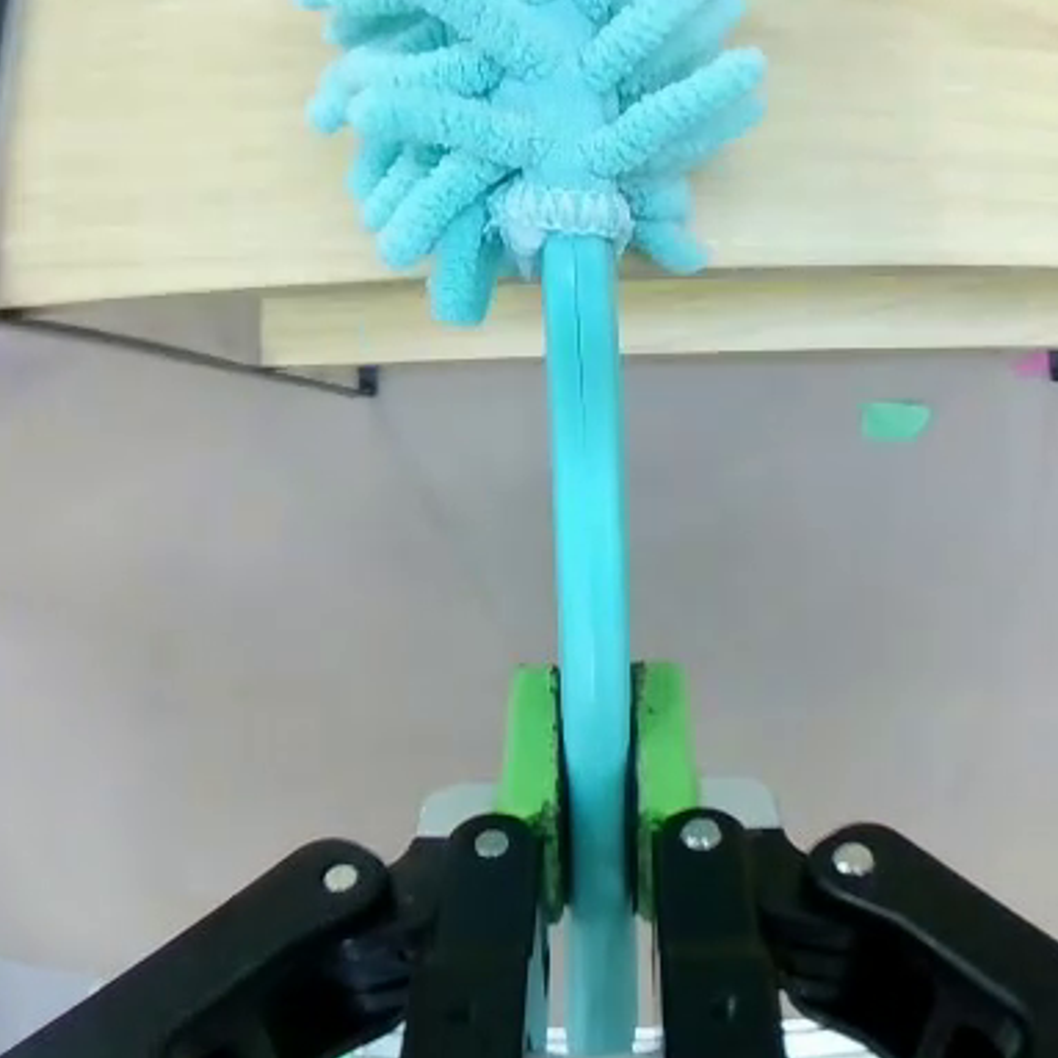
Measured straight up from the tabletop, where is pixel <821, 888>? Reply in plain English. It's 10.5cm up.
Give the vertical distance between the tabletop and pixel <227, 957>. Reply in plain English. It's 11.9cm up.
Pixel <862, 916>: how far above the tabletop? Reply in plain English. It's 10.9cm up.
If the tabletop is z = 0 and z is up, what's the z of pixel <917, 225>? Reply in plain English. Its height is 0.0cm.
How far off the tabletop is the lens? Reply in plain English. The camera is at 20.4cm.
